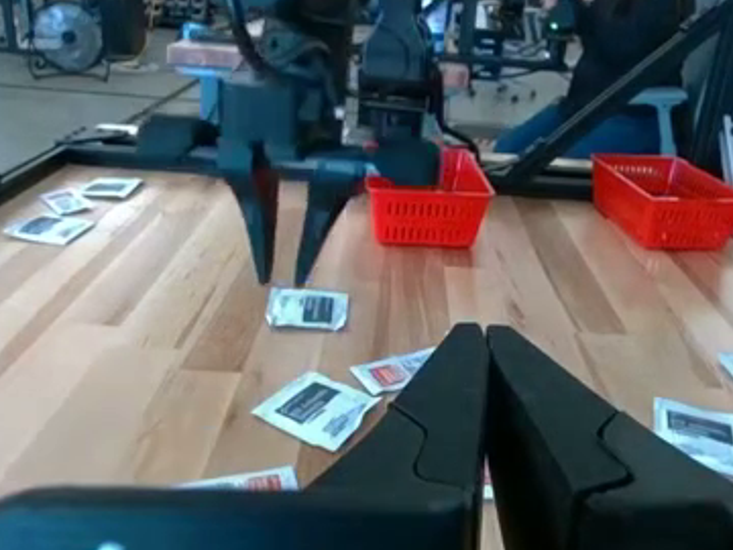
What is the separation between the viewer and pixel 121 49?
4185 millimetres

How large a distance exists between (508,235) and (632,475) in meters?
0.602

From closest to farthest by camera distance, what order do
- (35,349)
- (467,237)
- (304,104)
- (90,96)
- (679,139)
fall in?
(304,104) < (35,349) < (467,237) < (679,139) < (90,96)

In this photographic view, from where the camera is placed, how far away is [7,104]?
3.753 m

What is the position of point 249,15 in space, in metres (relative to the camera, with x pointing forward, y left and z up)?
(0.350, 0.061, 0.137)

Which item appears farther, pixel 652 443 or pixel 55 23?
pixel 55 23

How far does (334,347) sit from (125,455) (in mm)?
148

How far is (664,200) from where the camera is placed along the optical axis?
60.0cm

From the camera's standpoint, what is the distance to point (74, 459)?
0.350 m

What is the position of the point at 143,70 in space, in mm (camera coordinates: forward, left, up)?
(4616, 1513, 1405)

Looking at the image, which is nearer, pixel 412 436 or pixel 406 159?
pixel 412 436

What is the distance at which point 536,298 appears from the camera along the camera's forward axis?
1.721 feet

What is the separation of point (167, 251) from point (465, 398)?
53.9cm

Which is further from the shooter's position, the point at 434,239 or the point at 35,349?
the point at 434,239

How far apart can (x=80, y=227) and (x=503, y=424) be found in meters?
0.607

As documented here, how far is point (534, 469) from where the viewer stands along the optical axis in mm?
73

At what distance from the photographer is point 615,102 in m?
0.710

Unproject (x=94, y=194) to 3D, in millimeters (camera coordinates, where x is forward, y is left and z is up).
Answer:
(700, 276, 83)

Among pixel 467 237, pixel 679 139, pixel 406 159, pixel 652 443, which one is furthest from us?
pixel 679 139

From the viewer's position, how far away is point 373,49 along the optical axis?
2.177ft

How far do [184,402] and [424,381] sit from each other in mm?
337

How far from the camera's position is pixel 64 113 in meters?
3.693

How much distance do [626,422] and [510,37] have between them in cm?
229.8
